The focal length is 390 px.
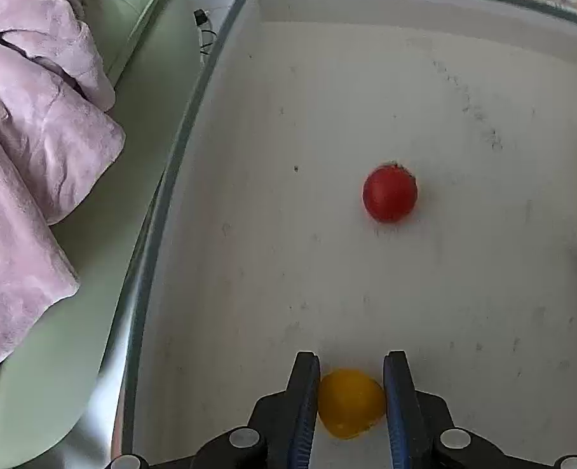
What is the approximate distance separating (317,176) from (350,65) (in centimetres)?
6.7

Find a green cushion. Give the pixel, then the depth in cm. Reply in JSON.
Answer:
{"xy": [86, 332], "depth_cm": 56.3}

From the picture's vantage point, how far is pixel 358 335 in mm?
131

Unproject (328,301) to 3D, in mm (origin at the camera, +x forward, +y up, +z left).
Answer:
(137, -24, -14)

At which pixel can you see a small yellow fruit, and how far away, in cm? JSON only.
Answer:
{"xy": [351, 404], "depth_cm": 10.4}

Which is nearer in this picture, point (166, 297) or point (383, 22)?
point (166, 297)

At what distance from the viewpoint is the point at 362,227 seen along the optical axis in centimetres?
14.6

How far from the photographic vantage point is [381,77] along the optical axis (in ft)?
0.572

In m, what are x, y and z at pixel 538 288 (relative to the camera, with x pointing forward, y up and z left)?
(0.127, -0.020, -0.095)

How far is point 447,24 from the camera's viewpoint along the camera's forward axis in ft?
0.592

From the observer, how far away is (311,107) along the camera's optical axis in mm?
171

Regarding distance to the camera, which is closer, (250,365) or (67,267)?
(250,365)

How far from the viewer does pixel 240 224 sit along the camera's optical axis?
153mm

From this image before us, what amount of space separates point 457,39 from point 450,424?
0.193 metres

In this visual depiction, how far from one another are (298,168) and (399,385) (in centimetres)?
9.7

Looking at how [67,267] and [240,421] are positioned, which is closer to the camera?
[240,421]

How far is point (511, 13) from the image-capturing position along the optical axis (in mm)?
161

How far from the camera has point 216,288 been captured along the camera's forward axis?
0.145 metres

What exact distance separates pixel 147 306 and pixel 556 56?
24.2 centimetres
